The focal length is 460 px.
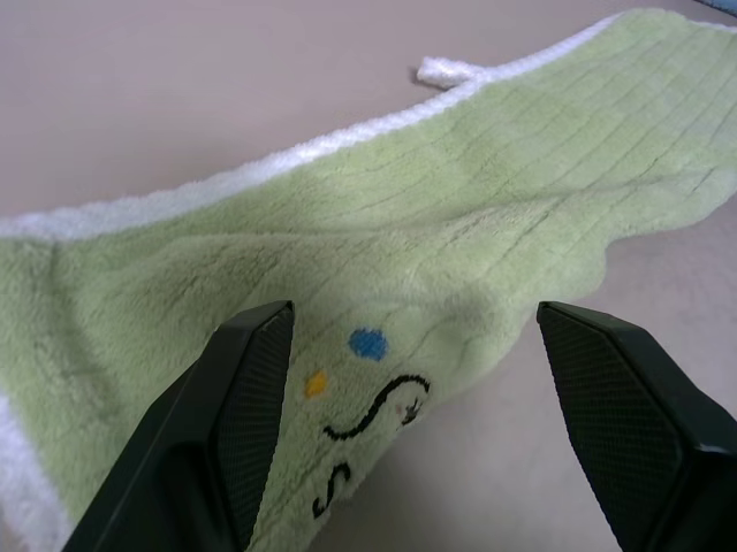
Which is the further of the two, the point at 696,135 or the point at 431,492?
the point at 696,135

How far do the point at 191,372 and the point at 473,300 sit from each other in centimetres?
8.7

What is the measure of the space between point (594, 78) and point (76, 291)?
0.860 ft

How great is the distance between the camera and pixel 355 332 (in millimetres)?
128

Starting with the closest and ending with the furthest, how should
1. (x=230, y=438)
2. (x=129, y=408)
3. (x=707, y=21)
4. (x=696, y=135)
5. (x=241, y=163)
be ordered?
1. (x=230, y=438)
2. (x=129, y=408)
3. (x=241, y=163)
4. (x=696, y=135)
5. (x=707, y=21)

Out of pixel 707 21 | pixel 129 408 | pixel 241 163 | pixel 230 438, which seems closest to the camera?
pixel 230 438

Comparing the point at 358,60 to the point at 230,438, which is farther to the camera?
the point at 358,60

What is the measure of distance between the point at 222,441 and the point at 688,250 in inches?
8.77

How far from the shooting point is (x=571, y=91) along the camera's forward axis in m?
0.233

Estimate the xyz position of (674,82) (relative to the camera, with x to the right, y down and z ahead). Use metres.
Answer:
(0.177, -0.113, 0.259)

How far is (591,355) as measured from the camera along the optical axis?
8.2cm

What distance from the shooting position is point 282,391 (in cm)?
9.3

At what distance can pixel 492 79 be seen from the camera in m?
0.222

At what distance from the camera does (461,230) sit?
5.78 inches

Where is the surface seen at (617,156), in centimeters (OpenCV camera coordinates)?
(11.6, -5.6, 20.9)

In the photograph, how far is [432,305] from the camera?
0.437 ft

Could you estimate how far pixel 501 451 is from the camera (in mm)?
140

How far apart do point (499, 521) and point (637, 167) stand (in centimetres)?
16.8

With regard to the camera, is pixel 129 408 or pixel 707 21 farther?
pixel 707 21

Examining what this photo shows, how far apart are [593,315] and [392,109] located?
5.72 inches

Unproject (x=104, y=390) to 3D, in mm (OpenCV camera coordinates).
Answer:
(-58, 25, 99)

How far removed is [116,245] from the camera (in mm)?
123

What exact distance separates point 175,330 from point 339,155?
3.47 inches
